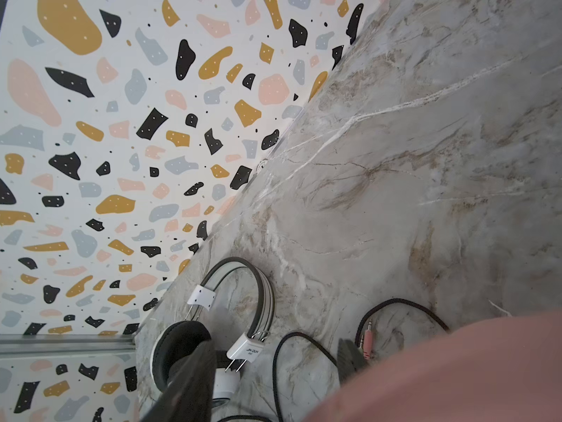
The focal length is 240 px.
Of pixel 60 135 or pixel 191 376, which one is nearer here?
pixel 191 376

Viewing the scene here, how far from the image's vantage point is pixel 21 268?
1.368ft

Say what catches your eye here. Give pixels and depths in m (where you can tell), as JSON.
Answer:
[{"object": "white headphones", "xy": [183, 343], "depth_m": 0.366}, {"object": "pink headphones", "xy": [474, 365]}]

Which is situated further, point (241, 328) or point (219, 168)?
point (219, 168)

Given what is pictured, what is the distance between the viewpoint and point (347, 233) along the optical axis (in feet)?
1.053

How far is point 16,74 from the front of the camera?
0.989 ft

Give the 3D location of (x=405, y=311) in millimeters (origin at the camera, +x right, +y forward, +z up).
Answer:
(132, 249, -100)

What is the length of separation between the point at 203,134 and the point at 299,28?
24.0cm

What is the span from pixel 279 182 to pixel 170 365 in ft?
1.072

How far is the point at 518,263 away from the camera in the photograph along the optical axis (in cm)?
20.9

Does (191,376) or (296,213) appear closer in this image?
(191,376)

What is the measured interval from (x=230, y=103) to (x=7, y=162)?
337 millimetres

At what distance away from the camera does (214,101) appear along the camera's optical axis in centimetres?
42.4

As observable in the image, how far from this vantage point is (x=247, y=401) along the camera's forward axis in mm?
331

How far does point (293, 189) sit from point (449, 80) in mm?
249

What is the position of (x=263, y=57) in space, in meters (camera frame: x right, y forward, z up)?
(-0.030, 0.422, 0.248)

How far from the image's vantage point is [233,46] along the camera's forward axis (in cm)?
39.4

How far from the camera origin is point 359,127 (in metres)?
0.369
